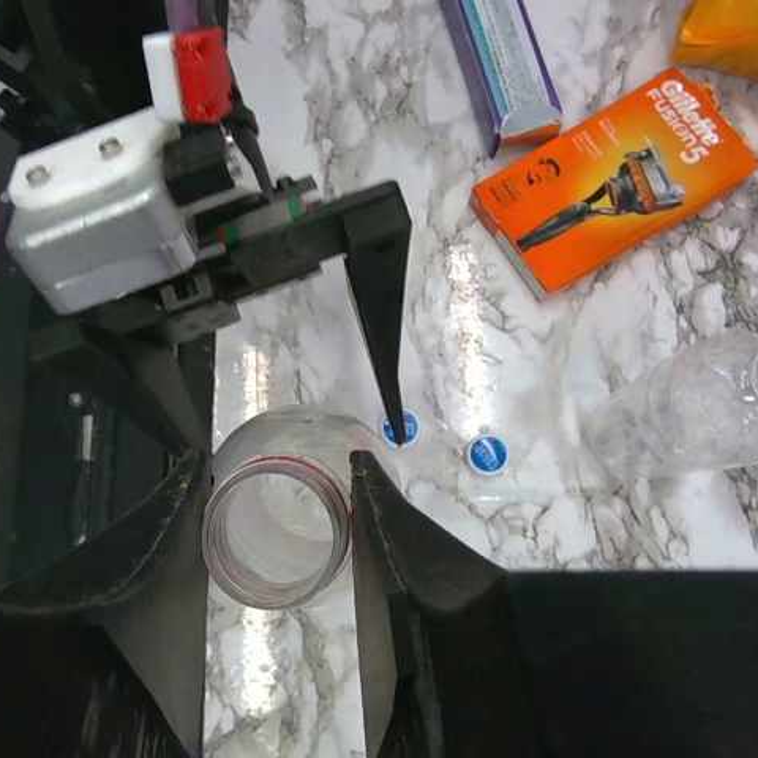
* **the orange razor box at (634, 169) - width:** 3.9 in
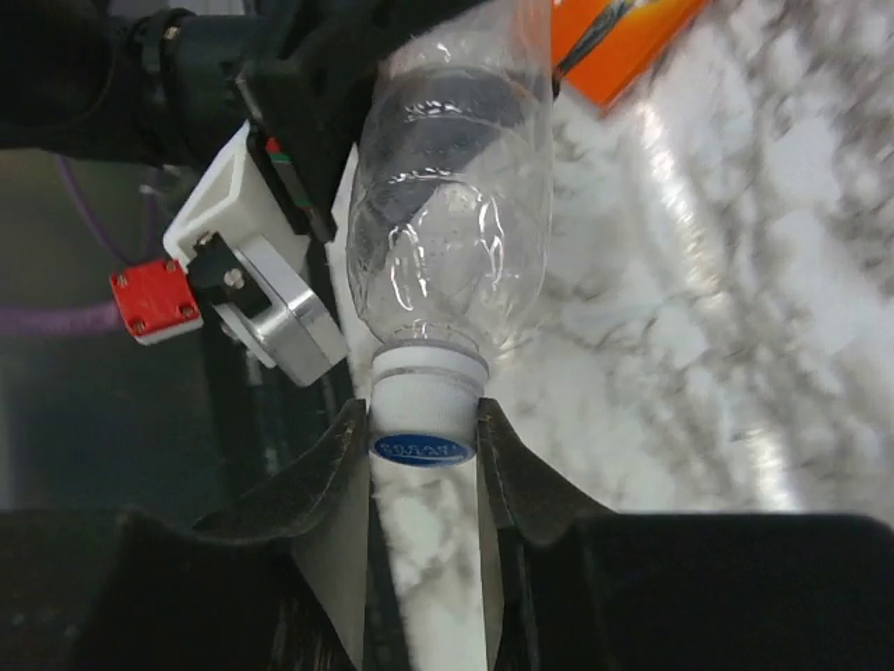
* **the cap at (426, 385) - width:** 1.1 in
